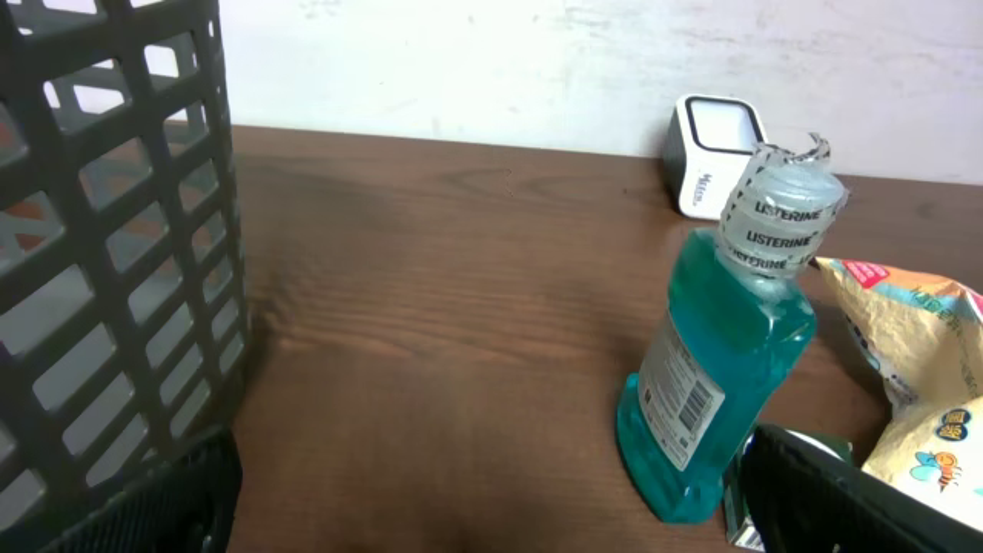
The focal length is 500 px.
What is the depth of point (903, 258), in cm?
46.7
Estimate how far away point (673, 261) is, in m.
0.429
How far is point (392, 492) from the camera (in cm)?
24.8
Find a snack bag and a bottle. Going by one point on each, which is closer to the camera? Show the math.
Snack bag: at (913, 312), depth ≈ 29.9 cm
Bottle: at (734, 332), depth ≈ 18.5 cm
Depths: 18.5 < 29.9
Closer: bottle
